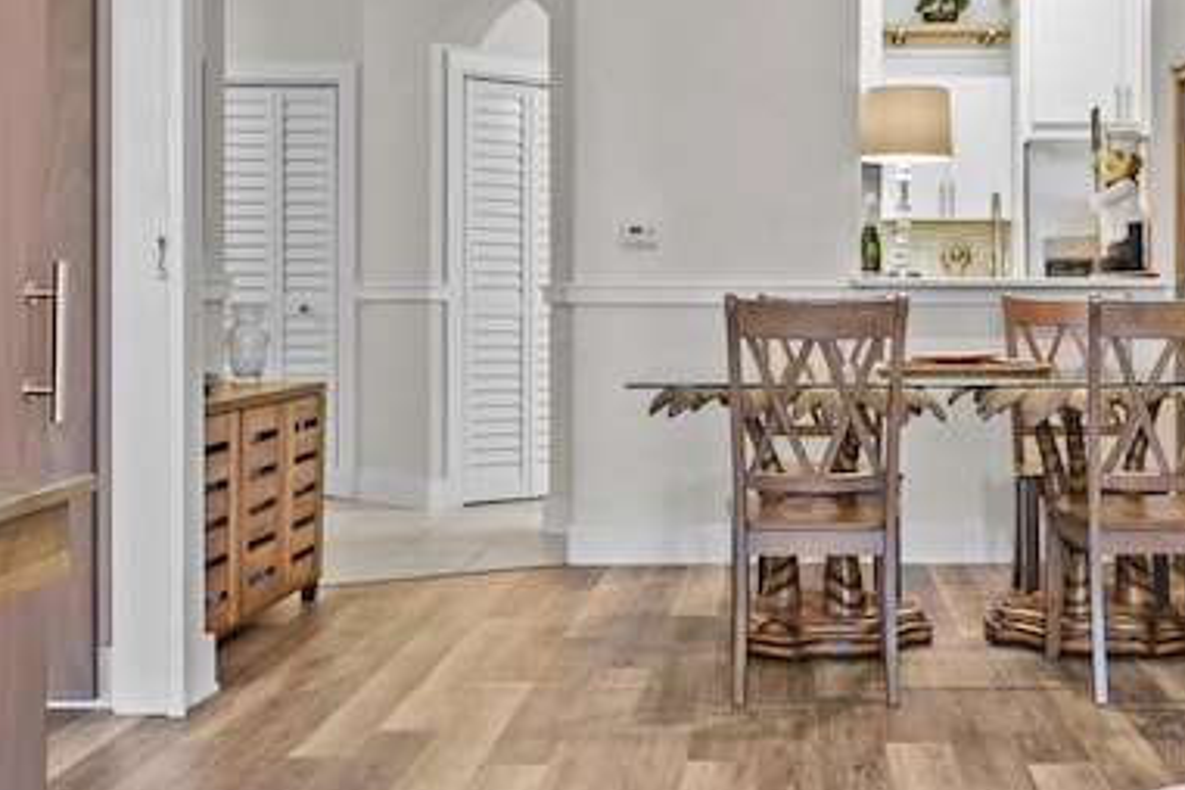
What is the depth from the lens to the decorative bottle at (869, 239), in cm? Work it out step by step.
Edges: (871, 194), (870, 274)
Real size parallel to the image plane ~ 30.3 cm
Size in pixels = sqrt((871 - 870)**2 + (274 - 194)**2) = 80 px
Focal length ~ 1440 px
Depth = focal length * real size / size in pixels = 1440 * 30.3 / 80 = 545.4 cm
